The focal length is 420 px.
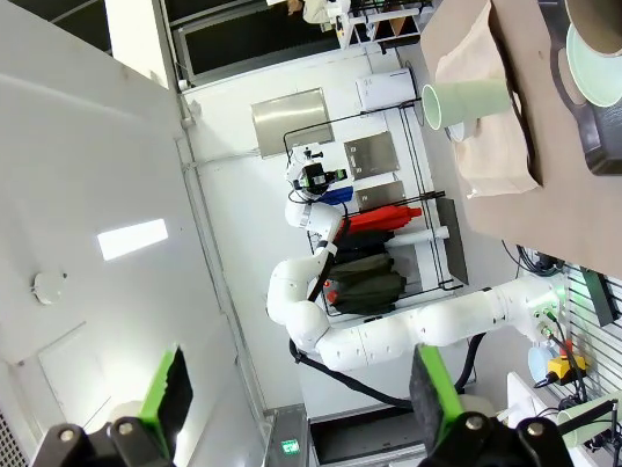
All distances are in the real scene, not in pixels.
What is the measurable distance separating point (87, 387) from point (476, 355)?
3.67 metres

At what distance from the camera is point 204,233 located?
4194 millimetres

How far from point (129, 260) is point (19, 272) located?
1.08 meters

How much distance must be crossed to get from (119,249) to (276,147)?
2197mm

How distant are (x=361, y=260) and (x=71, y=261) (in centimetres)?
283.0

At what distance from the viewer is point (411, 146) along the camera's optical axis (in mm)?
4338

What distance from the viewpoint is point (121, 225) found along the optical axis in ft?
8.73

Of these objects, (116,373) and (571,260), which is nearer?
(571,260)

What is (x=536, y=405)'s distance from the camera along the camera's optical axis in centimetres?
103.4

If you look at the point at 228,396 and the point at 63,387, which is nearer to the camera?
the point at 63,387

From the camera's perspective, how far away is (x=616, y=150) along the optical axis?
44.5cm

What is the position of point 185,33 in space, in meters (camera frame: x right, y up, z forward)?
(-1.361, 2.231, 4.156)

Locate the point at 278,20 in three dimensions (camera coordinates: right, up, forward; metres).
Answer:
(-0.331, 2.304, 4.139)

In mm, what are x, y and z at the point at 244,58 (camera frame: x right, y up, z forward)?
(-693, 1882, 4215)

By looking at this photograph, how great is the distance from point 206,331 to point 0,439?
2.55 metres

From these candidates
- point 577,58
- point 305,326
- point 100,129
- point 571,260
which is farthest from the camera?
point 100,129

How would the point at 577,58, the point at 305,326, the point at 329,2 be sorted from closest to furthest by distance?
the point at 577,58, the point at 305,326, the point at 329,2

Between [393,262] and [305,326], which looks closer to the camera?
[305,326]

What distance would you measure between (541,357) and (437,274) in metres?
3.49

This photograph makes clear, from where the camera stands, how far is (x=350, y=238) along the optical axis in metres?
4.19

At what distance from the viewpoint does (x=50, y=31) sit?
6.952 ft

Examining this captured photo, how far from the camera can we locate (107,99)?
2.80m

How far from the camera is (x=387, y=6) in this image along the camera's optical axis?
9.360ft
